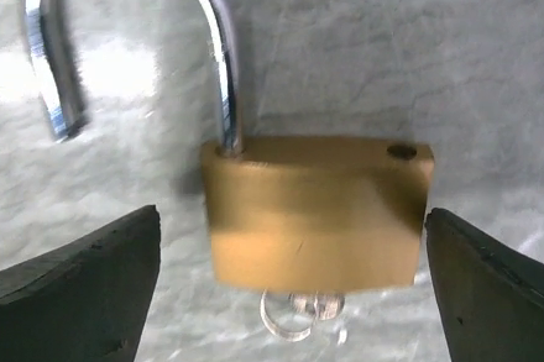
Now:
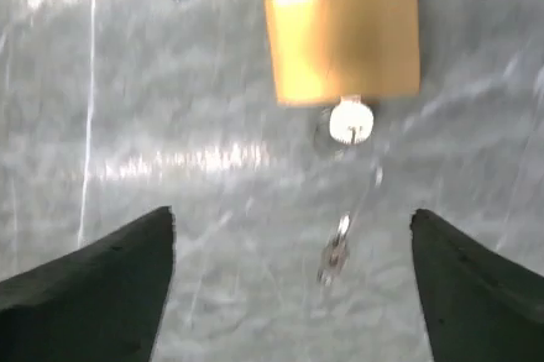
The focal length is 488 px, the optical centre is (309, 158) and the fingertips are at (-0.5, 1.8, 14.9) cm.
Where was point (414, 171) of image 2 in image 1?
[386, 334]
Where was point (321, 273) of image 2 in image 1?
out of view
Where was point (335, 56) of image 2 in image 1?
[305, 243]
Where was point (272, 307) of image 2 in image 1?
out of view
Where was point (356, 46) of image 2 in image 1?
[336, 234]
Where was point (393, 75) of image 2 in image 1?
[382, 270]
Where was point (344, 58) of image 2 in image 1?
[317, 247]
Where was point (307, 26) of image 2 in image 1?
[266, 209]
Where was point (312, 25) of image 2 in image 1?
[273, 208]
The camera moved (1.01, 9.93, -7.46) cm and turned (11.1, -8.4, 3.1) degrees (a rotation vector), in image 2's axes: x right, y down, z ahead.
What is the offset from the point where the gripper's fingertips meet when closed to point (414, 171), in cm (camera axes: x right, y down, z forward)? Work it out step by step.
Match in image 1: (386, 334)
Lens distortion: small
With the camera's turn undone = (386, 334) rotated by (-11.1, 8.4, -3.1) degrees = (487, 453)
Shift in y = 453 - 171 = 282 px
Pixels from centre = 453 - 158 = 295 px
Depth = (focal length * move down - pixels from centre * move ahead) / shift = (488 * 9.93 - 295 * (-7.46)) / 282 = (4845.84 - (-2200.7)) / 282 = 7046.54 / 282 = 25.0 cm
Right of the camera = (x - centre x) * depth / focal length = (414 - 309) * 25.0 / 488 = 5.4 cm
Down from the camera = (y - centre y) * depth / focal length = (171 - 158) * 25.0 / 488 = 0.7 cm
Offset = (right, down, depth) - fingertips = (5.4, 0.7, 25.0) - (-0.5, 1.8, 14.9) = (5.9, -1.1, 10.1) cm
Between the fingers? no
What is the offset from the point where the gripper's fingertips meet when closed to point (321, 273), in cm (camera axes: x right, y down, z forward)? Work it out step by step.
Match in image 1: out of view, so can't triangulate
Estimated depth ≈ 27.8 cm
Right of the camera = (x - centre x) * depth / focal length = (321 - 309) * 27.8 / 488 = 0.7 cm
Down from the camera = (y - centre y) * depth / focal length = (273 - 158) * 27.8 / 488 = 6.6 cm
Offset = (right, down, depth) - fingertips = (0.7, 6.6, 27.8) - (-0.5, 1.8, 14.9) = (1.2, 4.8, 12.9) cm
Between the fingers? no
